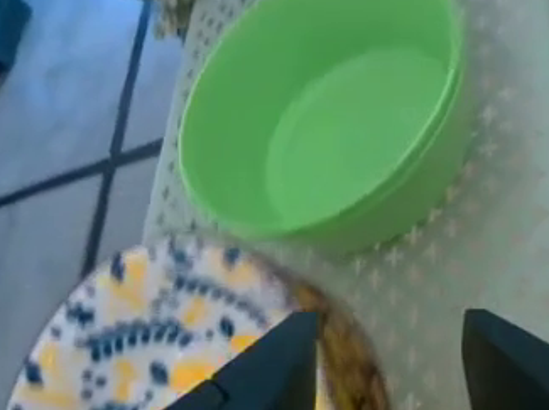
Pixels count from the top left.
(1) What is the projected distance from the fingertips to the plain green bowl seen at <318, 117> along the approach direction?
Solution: ~0.153 m
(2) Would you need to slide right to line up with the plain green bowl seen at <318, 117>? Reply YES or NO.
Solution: NO
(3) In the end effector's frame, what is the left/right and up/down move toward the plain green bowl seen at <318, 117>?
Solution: left 0.022 m; up 0.025 m
